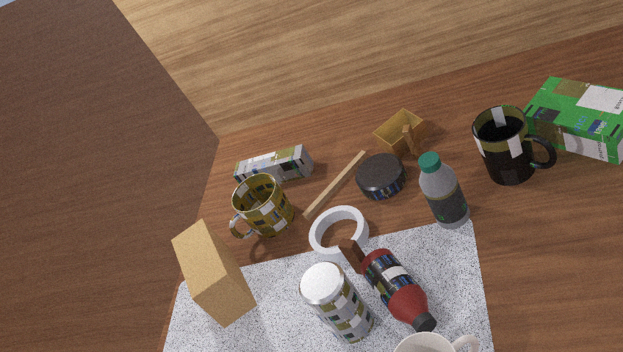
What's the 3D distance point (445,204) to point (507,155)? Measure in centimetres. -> 11.3
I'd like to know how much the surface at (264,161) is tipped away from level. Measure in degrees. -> 0
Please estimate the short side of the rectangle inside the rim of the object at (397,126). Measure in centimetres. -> 5.6
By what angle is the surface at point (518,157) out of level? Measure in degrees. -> 88
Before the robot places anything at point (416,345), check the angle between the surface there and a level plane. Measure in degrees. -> 89
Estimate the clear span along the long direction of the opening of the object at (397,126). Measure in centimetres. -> 7.1
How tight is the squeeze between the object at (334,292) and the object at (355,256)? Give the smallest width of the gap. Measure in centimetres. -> 4.8
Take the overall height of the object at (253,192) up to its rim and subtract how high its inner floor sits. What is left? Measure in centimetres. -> 7.5
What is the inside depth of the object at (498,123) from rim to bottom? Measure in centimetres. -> 9.3
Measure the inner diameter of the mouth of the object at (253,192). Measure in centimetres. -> 8.4
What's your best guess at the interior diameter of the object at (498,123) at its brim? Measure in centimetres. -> 7.1
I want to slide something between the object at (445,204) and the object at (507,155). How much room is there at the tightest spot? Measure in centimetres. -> 5.6
